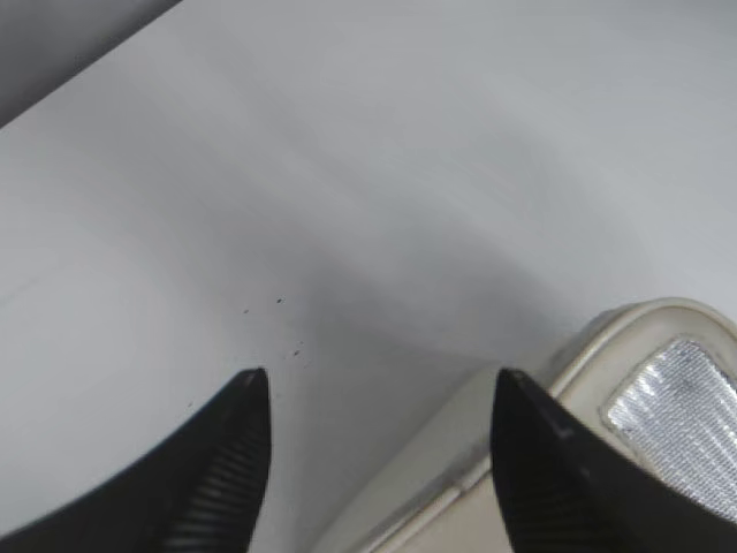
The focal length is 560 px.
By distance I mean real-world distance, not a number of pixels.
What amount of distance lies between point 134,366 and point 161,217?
8.8cm

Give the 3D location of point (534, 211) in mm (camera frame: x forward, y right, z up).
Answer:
(358, 105, 29)

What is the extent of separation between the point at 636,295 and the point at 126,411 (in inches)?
11.76

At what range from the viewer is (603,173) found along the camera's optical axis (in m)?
0.371

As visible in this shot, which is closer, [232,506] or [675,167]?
[232,506]

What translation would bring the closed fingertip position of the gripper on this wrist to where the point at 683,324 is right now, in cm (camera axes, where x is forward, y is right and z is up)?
(7.2, 10.3, 1.3)

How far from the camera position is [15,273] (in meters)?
0.318

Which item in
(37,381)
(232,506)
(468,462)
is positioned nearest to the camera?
(232,506)

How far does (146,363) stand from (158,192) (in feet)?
0.333

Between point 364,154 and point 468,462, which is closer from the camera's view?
point 468,462

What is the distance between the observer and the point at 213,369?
1.019ft

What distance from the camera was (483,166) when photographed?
1.199 ft

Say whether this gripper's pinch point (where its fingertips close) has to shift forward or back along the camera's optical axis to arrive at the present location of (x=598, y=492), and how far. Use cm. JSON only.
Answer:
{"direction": "back", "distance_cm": 4.5}

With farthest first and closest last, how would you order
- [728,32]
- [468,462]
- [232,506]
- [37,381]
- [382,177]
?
1. [728,32]
2. [382,177]
3. [37,381]
4. [468,462]
5. [232,506]

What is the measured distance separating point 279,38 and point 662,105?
265 mm

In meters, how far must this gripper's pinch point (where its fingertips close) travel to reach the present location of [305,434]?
0.197

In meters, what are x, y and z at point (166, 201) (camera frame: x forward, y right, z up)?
(0.340, -0.121, 0.034)

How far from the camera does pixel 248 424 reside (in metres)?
0.099

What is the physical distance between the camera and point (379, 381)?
1.036 ft

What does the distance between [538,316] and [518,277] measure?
26 millimetres

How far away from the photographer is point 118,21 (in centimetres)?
39.7

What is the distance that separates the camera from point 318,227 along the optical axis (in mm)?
342

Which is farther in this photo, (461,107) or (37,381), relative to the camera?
(461,107)

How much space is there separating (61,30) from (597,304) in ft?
1.261

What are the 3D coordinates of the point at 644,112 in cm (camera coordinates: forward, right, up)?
(38.9, 18.8, 9.9)

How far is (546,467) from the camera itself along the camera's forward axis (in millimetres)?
89

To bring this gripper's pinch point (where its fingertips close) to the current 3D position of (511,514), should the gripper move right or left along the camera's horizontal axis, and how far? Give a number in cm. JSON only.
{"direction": "right", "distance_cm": 2.4}
